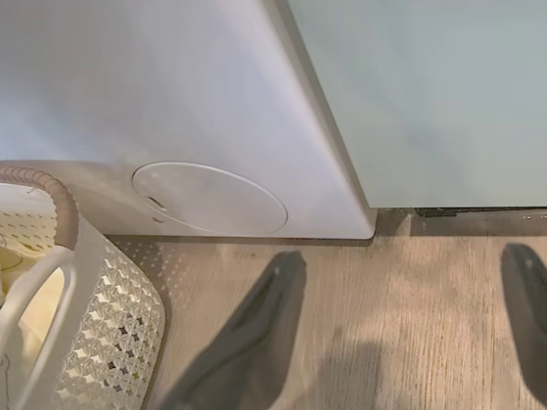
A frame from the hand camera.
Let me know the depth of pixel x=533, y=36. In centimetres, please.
17.4 centimetres
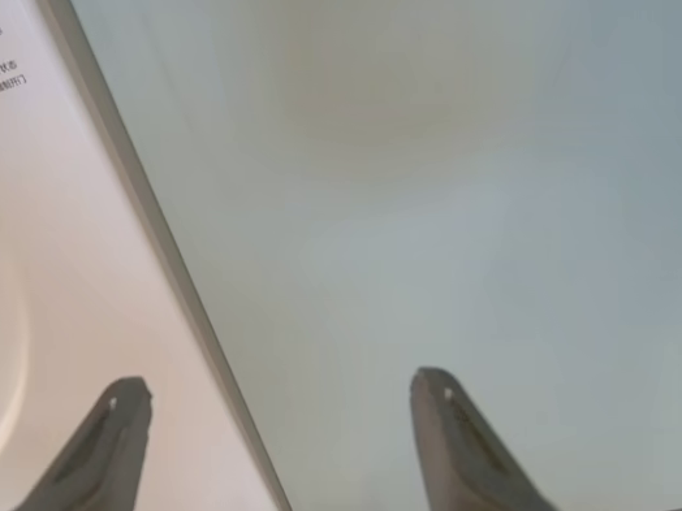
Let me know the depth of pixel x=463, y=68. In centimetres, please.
28.1 centimetres
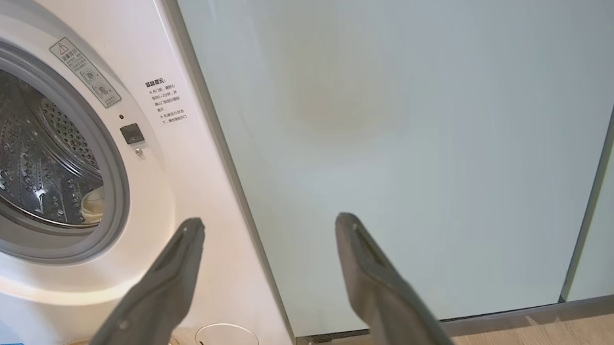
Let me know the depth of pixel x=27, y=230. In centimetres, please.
46.8 centimetres
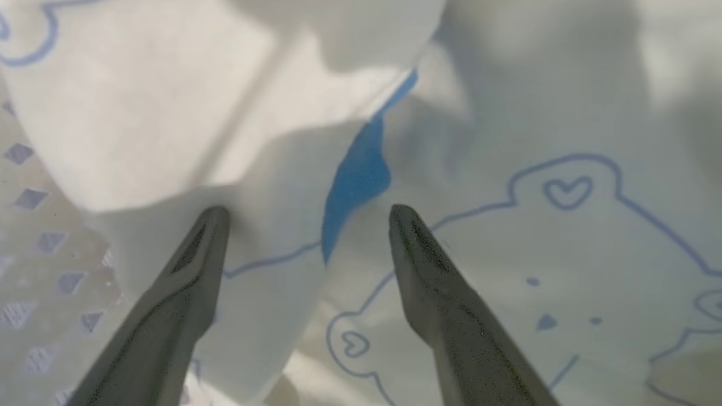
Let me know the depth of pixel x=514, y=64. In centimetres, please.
10.5 centimetres
